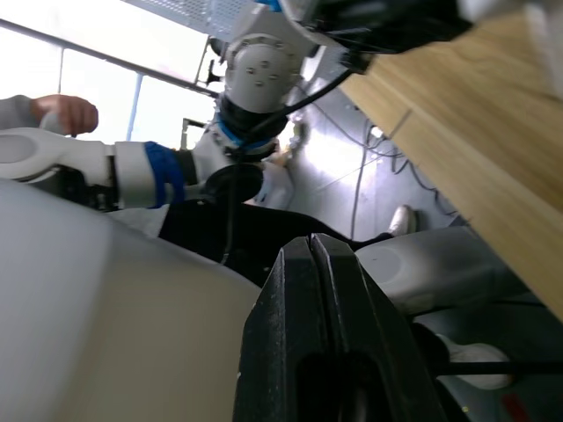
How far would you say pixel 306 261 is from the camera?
0.079 meters

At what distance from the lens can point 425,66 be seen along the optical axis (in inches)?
16.65

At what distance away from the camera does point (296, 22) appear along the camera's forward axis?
0.677ft

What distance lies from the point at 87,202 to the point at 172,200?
0.242ft

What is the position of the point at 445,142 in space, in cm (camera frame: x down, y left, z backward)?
(-7.6, -17.7, -37.0)

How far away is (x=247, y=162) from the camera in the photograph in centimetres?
33.7

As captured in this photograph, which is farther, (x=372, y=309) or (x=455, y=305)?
(x=455, y=305)

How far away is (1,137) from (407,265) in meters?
0.412

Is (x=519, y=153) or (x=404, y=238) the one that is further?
(x=404, y=238)

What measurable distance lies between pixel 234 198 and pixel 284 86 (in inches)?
5.09

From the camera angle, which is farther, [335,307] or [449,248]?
[449,248]

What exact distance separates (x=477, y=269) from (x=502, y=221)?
5.10 inches

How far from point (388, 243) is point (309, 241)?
36.4 cm

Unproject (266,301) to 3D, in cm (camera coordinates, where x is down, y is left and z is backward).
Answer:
(1.8, 0.3, -7.2)

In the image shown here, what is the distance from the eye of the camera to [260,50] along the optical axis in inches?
9.57

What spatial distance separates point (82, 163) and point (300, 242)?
0.860 ft

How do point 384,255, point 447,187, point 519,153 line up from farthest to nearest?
1. point 384,255
2. point 447,187
3. point 519,153

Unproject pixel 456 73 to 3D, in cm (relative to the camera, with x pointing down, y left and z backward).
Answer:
(-15.3, -19.1, -37.0)

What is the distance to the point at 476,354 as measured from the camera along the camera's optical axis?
87.1 centimetres

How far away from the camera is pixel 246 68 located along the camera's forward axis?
0.832ft

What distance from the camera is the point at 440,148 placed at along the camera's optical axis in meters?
0.376

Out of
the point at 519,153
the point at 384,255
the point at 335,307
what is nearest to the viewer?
the point at 335,307

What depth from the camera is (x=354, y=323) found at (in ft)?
0.205
